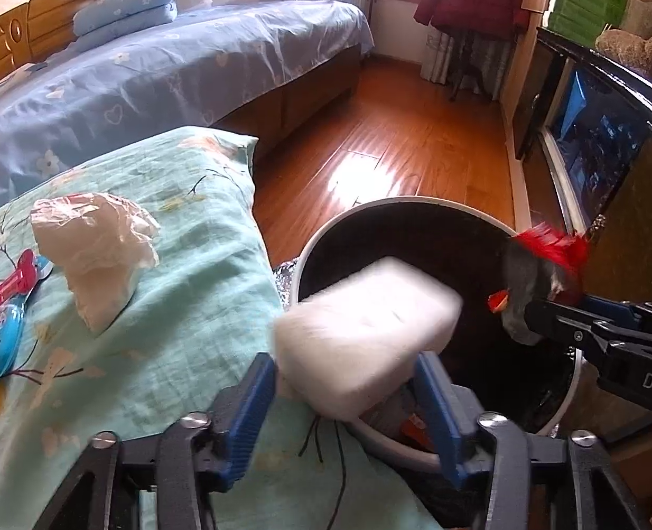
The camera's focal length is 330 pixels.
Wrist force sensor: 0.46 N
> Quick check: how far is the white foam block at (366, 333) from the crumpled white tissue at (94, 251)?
Close to 13.3 cm.
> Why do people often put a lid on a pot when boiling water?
A lid traps heat and steam, so the water boils faster.
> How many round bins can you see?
There is one round bin.
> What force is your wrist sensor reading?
It reads 0.46 N.
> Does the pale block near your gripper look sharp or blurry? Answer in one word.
Blurry
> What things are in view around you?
I can see a round bin, a pale block, a crumpled white tissue, a green flowered cover, a bed with blue bedding, a shiny wooden floor and black and blue grippers.
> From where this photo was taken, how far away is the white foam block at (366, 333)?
11.2 cm, roughly.
